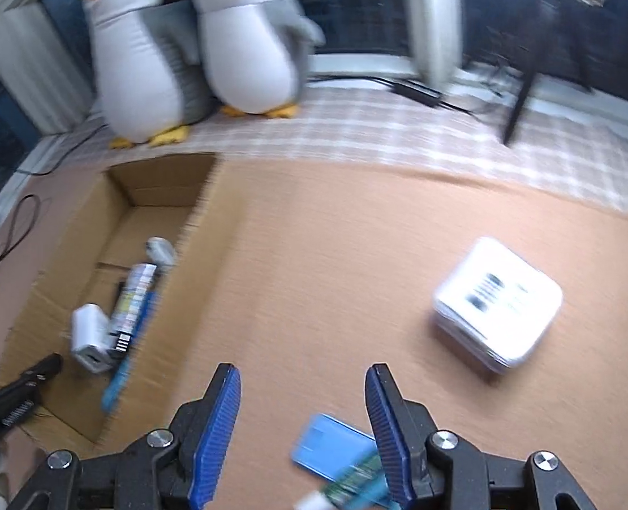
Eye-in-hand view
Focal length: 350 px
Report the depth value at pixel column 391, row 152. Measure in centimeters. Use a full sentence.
Pixel column 391, row 152 appears at a camera distance of 32.8 cm.

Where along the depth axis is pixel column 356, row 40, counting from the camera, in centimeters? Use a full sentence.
Seen from the camera, pixel column 356, row 40 lies at a depth of 40.6 cm.

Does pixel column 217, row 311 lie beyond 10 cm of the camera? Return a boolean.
true

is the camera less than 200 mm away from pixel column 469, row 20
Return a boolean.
false

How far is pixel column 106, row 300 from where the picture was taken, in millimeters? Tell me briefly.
Pixel column 106, row 300 is at a depth of 293 mm.

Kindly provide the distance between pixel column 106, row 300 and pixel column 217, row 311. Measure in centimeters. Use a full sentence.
The vector from pixel column 106, row 300 to pixel column 217, row 311 has a length of 12.8 cm.

